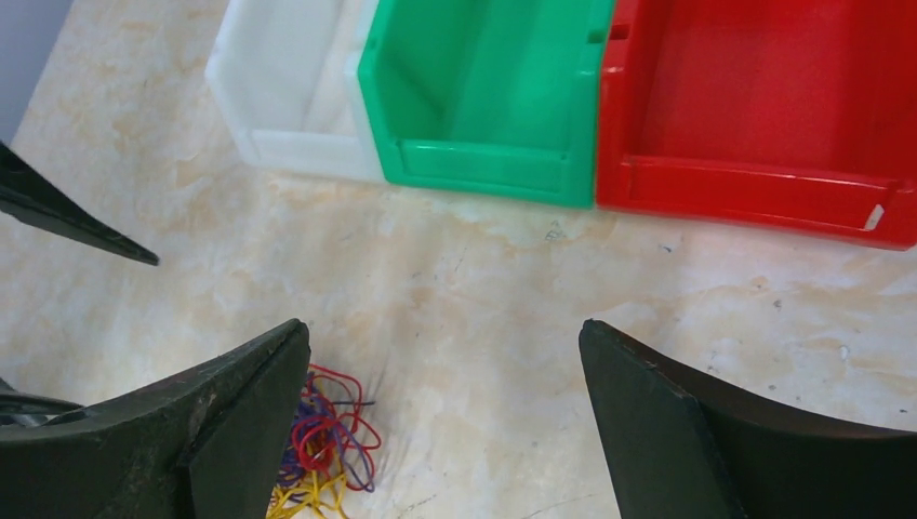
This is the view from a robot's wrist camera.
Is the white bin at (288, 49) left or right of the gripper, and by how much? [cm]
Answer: Left by 11.6 cm.
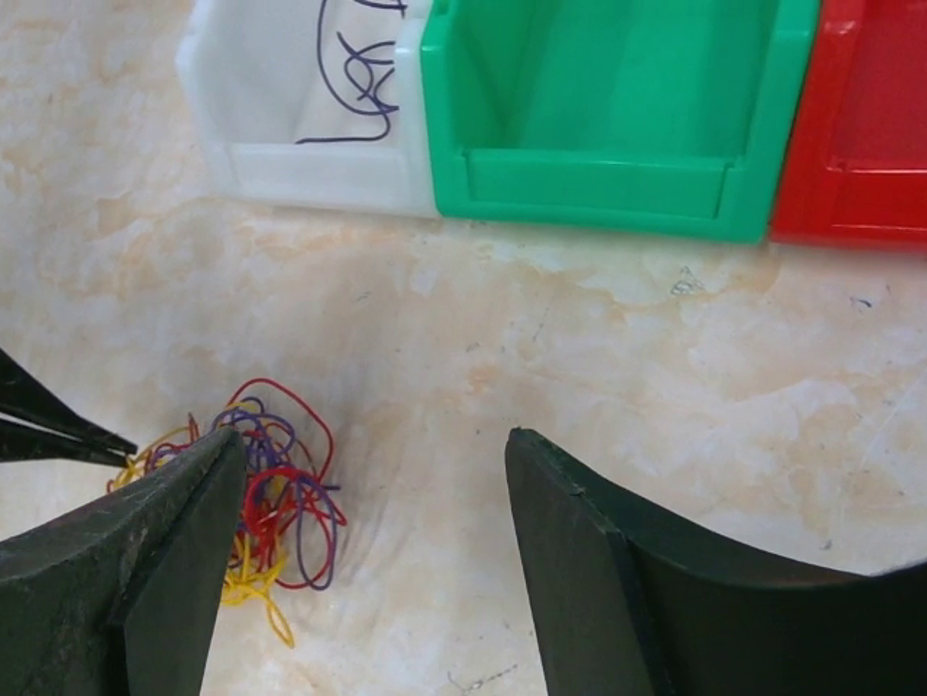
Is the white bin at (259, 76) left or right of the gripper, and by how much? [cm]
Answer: Left by 6.3 cm.
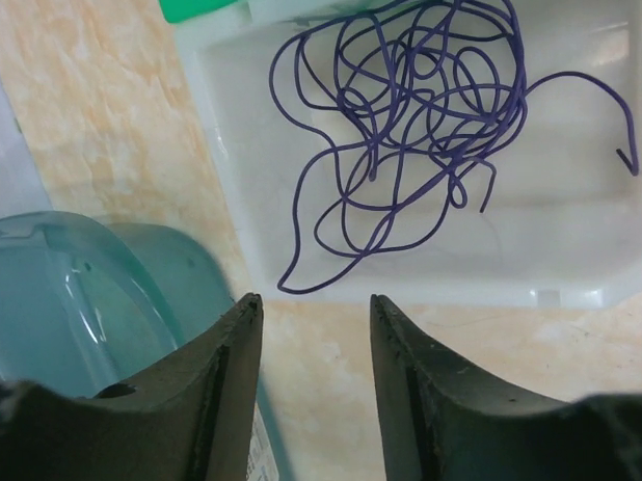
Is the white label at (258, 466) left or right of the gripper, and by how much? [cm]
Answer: Left by 4.2 cm.
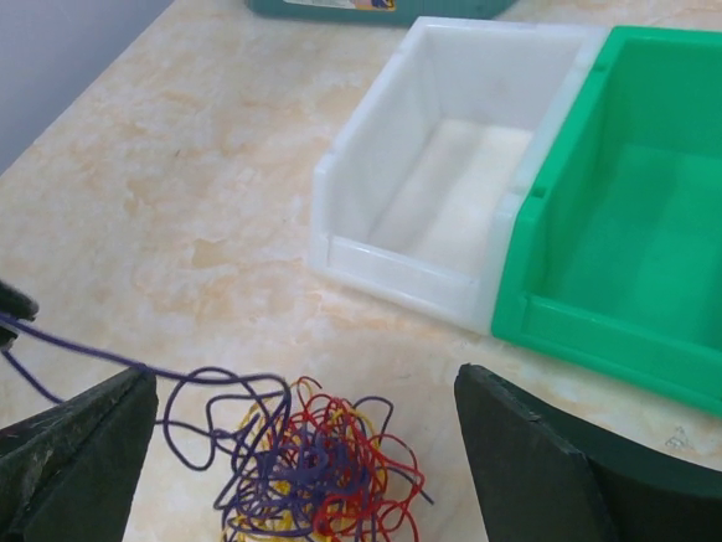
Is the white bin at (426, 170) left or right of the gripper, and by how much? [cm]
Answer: Right by 7.9 cm.
